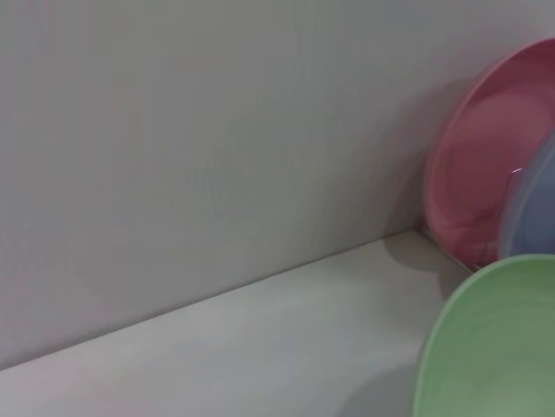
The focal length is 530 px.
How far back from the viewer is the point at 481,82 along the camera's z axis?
15.44 inches

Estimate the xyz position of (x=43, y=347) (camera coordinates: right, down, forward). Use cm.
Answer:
(-18.3, 11.0, 43.0)

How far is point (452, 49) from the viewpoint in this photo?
0.425 metres

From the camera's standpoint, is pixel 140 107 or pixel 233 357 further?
pixel 233 357

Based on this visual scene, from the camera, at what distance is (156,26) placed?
31.4 cm

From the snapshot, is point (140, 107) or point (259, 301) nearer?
point (140, 107)

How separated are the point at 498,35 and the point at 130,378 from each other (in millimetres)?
405

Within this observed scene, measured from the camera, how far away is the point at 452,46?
0.423m

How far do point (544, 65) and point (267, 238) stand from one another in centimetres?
26.7

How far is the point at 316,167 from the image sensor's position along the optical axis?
17.07 inches

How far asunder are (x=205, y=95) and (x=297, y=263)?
20.5 cm

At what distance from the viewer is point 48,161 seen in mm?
336

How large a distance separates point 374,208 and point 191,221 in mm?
180

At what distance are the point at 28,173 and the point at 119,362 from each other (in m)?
0.173

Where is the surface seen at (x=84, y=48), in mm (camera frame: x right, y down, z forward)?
(-107, -93, 304)

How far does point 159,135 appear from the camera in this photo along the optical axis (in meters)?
0.356

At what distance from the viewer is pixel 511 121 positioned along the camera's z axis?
1.457 ft

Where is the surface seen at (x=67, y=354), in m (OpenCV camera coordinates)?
(-0.166, 0.116, 0.434)

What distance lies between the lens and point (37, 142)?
326 mm

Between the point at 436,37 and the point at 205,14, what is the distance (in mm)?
190

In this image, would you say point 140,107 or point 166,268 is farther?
point 166,268
